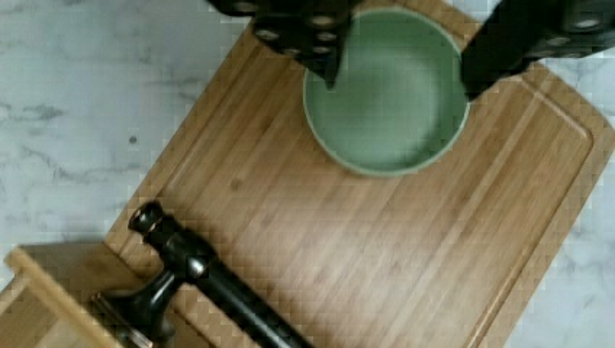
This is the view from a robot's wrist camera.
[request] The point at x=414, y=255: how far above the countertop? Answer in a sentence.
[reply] Its height is 2.1 centimeters.
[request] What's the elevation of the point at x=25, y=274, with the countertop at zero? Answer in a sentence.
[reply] It's 12.1 centimeters up.
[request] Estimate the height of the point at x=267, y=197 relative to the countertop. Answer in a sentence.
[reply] Its height is 1.8 centimeters.
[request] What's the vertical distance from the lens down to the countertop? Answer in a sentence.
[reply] It's 37.1 centimeters up.
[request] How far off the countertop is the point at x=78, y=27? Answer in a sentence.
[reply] Its height is 0.0 centimeters.
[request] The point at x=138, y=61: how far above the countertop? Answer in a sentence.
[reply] Its height is 0.0 centimeters.
